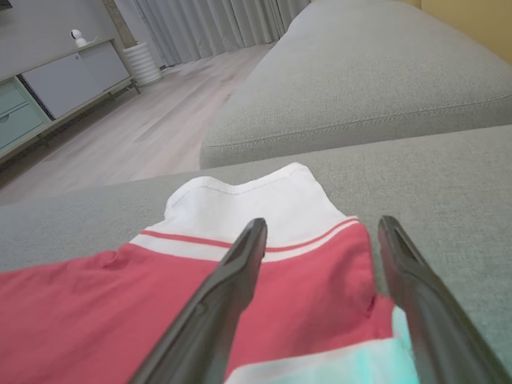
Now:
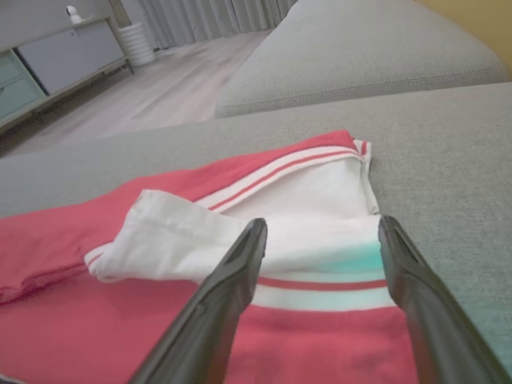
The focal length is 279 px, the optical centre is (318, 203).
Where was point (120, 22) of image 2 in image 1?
[125, 42]
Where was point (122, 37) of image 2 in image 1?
[127, 57]
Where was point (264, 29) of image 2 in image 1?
[267, 43]
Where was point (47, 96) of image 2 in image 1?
[52, 121]
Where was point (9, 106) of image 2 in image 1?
[14, 133]
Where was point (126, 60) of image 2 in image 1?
[131, 80]
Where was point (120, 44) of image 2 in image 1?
[124, 65]
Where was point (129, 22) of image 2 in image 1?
[134, 42]
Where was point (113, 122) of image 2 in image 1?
[116, 146]
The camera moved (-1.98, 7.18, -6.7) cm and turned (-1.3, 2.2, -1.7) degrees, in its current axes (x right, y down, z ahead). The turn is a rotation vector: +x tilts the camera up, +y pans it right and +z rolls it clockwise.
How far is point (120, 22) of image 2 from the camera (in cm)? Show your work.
Match in image 1: (125, 42)
Lens distortion: too large to triangulate
Estimated depth ~ 258.8 cm
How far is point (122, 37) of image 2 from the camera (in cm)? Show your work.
Match in image 1: (127, 57)
Lens distortion: too large to triangulate
Estimated depth ~ 250.9 cm
